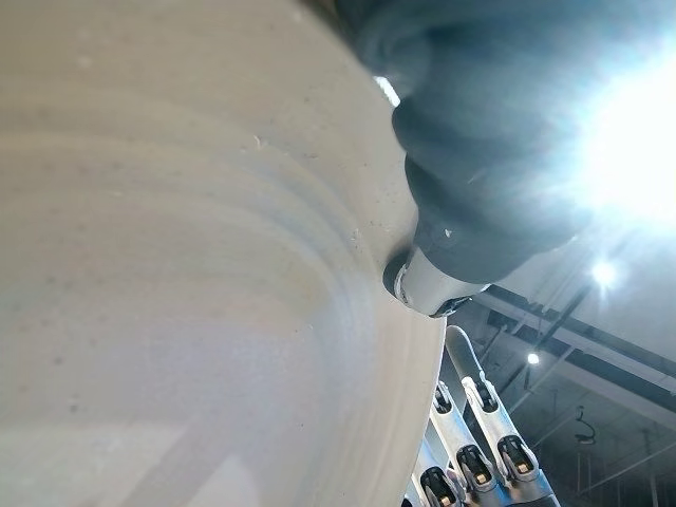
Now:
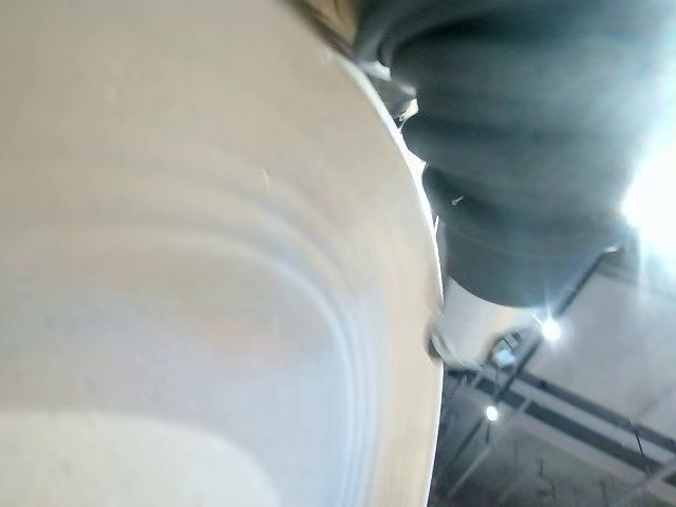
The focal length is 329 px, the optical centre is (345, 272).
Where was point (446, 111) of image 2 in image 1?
moved
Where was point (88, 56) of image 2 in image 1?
out of view
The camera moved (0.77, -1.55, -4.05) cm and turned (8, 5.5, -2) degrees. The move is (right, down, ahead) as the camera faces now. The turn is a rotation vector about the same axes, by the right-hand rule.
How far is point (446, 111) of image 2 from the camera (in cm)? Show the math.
In image 1: it moved, so can't triangulate
Depth by eye ≈ 7.1 cm
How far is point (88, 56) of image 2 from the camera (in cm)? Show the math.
In image 1: out of view, so can't triangulate
Depth by eye ≈ 6.2 cm
